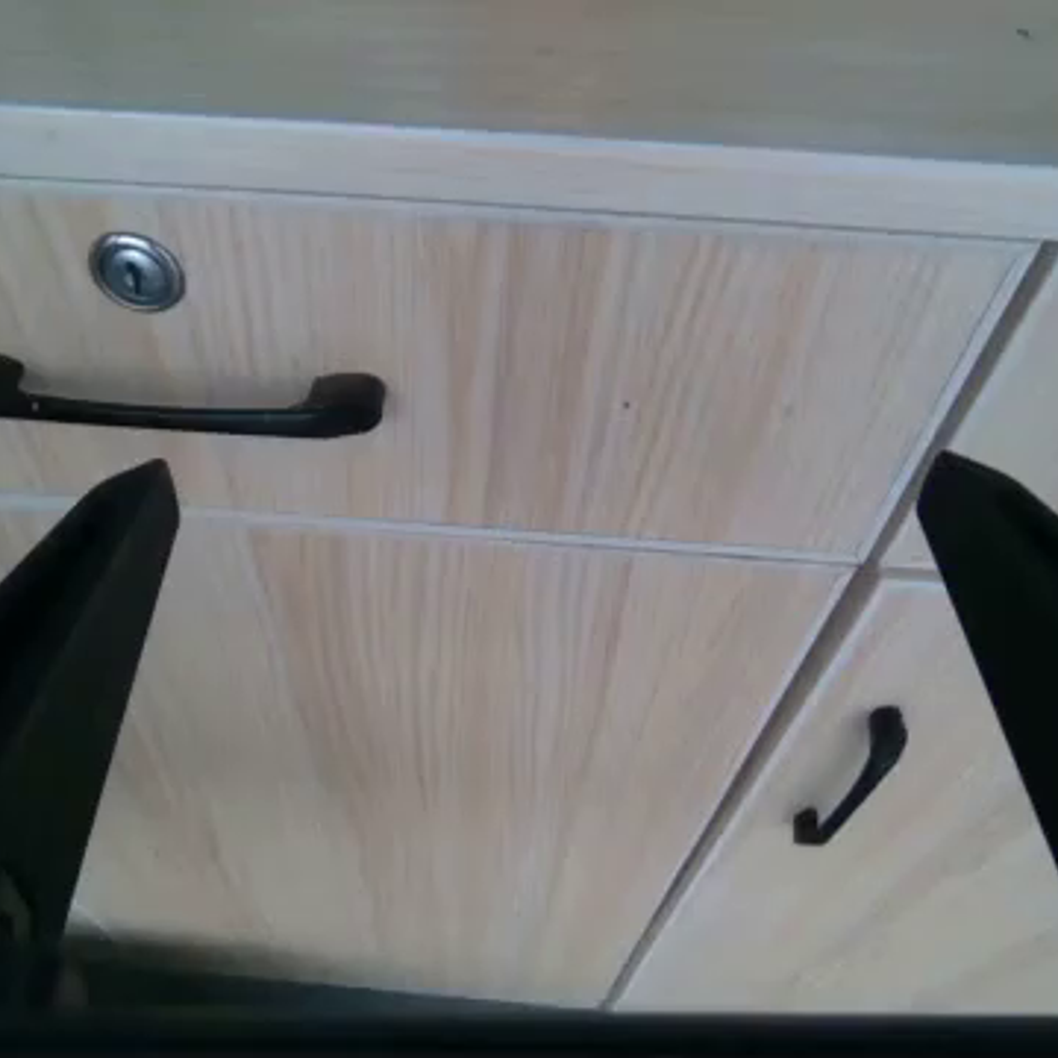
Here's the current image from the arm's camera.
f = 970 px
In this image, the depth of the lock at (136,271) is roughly 28 cm.
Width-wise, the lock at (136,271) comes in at 3 cm.
